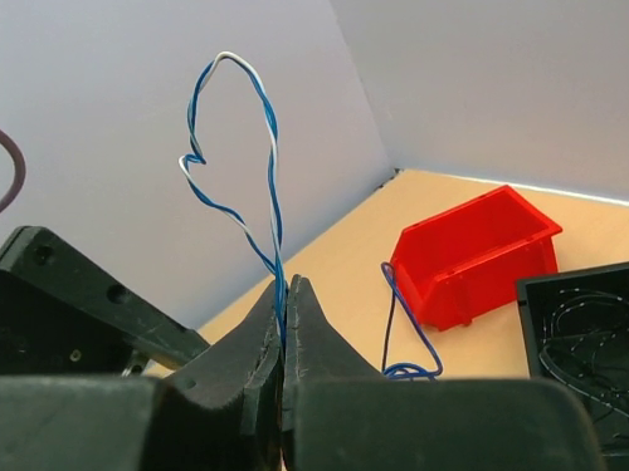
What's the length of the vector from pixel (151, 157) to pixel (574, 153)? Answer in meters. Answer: 0.578
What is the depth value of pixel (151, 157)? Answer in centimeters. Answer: 71.7
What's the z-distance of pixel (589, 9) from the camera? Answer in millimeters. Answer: 516
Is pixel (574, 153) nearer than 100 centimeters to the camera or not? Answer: Yes
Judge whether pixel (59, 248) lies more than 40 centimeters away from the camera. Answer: No
